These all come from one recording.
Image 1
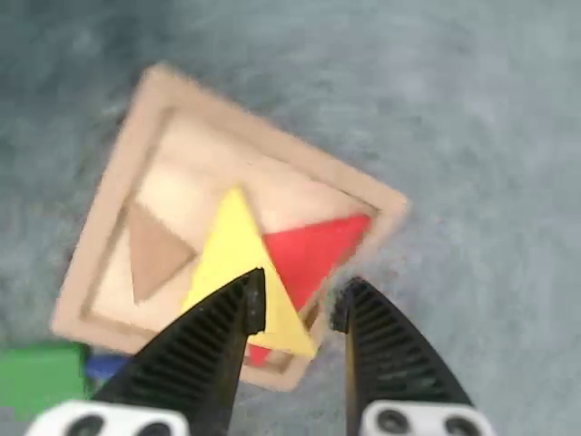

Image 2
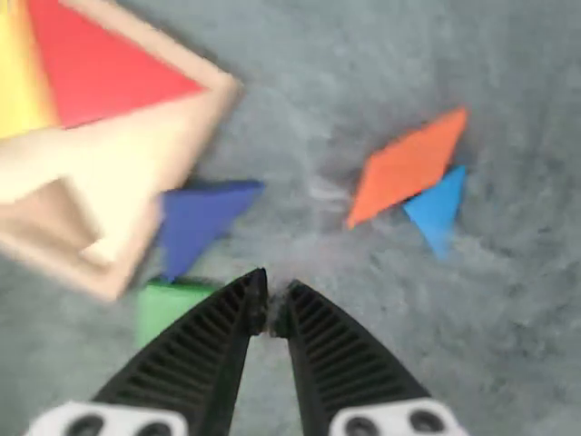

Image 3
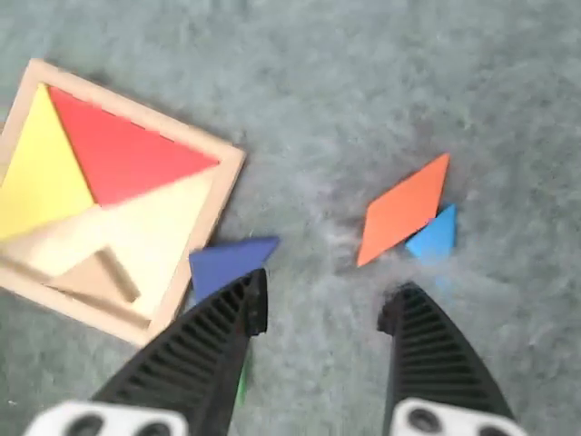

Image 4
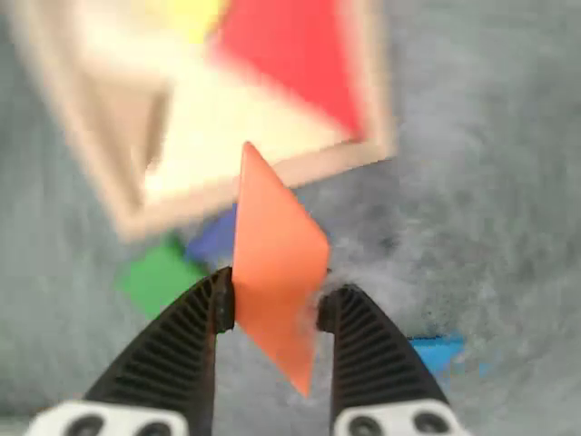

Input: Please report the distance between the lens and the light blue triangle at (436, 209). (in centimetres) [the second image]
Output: approximately 20.6 cm
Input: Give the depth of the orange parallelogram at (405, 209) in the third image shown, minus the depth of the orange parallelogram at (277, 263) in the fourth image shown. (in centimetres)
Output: 9.8 cm
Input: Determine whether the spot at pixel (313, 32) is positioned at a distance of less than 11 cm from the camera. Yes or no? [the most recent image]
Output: no
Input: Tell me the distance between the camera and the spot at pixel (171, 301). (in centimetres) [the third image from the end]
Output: approximately 21.2 cm
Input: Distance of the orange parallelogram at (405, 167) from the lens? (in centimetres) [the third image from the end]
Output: approximately 19.9 cm
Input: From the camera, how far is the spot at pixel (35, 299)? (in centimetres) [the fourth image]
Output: approximately 21.1 cm
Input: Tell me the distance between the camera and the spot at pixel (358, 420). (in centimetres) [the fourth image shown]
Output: approximately 7.7 cm
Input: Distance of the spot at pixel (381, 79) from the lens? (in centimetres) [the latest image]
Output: approximately 15.7 cm
